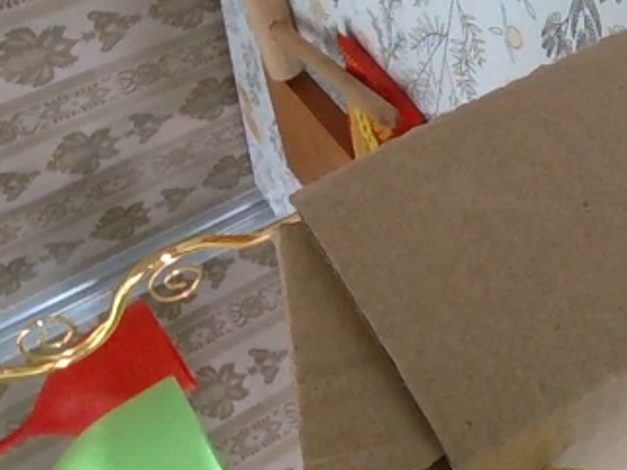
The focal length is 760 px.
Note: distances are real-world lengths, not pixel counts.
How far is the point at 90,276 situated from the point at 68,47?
1.164 ft

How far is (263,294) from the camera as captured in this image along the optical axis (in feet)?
3.120

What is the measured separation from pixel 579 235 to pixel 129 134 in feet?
2.404

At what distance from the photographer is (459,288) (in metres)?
0.088

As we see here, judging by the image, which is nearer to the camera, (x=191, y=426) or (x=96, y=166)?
(x=191, y=426)

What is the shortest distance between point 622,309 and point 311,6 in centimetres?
41.2

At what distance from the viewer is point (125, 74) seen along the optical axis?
2.348 feet

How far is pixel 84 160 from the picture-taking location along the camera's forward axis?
0.785 meters

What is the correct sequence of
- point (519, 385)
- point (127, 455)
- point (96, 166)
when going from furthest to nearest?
point (96, 166), point (127, 455), point (519, 385)

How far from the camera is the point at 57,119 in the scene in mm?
720

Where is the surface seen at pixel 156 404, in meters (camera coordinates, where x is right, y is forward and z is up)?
(-0.093, 0.478, -0.103)

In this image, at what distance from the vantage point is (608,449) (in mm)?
102

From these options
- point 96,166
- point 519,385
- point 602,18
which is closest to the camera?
point 519,385

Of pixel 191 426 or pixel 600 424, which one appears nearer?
pixel 600 424

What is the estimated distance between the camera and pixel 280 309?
3.081 ft

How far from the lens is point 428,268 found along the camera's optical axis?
90 mm

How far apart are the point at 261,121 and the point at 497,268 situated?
67.9 centimetres

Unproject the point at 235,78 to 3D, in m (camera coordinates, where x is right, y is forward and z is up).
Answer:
(-0.075, 0.764, 0.154)

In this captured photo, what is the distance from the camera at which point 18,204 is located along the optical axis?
791 millimetres

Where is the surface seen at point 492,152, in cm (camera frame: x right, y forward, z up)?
(2.4, 9.8, 1.1)

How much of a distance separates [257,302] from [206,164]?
181 mm

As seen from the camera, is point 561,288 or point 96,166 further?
point 96,166
